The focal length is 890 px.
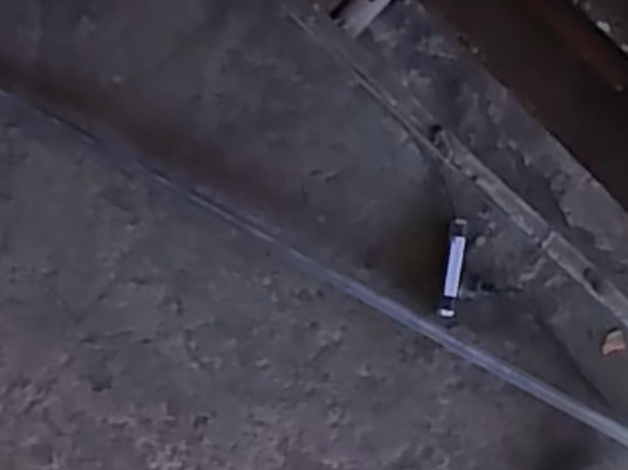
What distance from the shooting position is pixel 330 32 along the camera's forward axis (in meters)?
1.01

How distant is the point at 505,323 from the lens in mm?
1188

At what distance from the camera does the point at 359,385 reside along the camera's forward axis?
1215 mm

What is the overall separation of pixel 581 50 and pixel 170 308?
0.89 m

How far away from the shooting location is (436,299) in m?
1.21

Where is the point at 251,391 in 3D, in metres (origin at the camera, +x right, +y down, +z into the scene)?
(-0.086, 0.218, 1.237)

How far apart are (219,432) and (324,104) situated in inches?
18.59

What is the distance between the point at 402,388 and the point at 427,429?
67 mm

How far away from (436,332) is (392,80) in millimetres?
349

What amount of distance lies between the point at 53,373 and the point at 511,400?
636 millimetres

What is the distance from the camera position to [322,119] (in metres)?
1.25

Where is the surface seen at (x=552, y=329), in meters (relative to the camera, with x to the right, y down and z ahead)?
(0.322, 0.126, 1.173)

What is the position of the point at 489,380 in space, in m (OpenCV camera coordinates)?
(0.239, 0.197, 1.189)

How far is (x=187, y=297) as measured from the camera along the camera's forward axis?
1252mm

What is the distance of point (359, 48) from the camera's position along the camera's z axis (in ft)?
3.31

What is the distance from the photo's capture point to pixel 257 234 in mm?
1232

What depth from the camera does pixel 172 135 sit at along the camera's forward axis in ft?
4.09

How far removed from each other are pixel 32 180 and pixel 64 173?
4.7 cm
